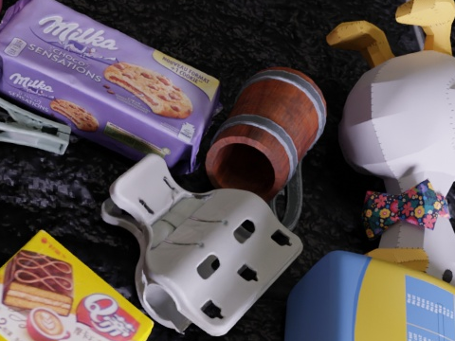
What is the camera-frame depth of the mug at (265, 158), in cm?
74.5
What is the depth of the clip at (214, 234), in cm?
68.7
